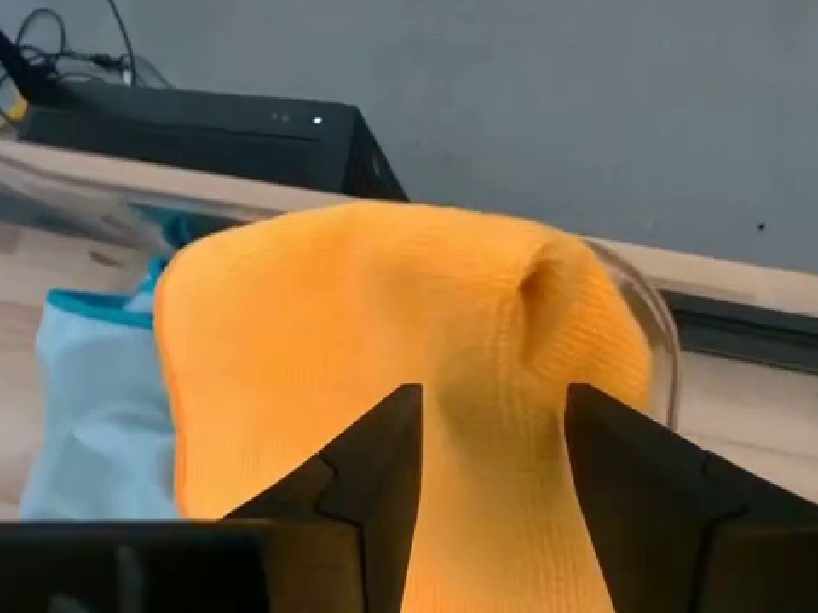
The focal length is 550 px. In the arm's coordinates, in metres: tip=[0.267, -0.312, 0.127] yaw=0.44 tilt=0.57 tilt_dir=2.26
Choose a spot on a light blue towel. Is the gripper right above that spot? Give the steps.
Light blue towel: pixel (104, 465)
Where the gripper would land: (505, 404)
Offset right in the picture ≈ -0.176 m
Offset up in the picture ≈ -0.023 m
Picture right, in the arm's axes = (cos(yaw), sin(yaw)) = (cos(0.44), sin(0.44)) = (0.905, 0.426)
Picture up, in the arm's axes = (-sin(yaw), cos(yaw)) = (-0.426, 0.905)
Move = offset right × picture right + offset up × picture up = -0.176 × (0.905, 0.426) + (-0.023) × (-0.426, 0.905) = (-0.149, -0.096) m
Goal = tip + move = (0.267, -0.312) + (-0.149, -0.096) = (0.118, -0.408) m
Length of the move = √((-0.149)² + (-0.096)²) = 0.177 m
Lined up (within 0.02 m)? 0.177 ≥ 0.02, so no
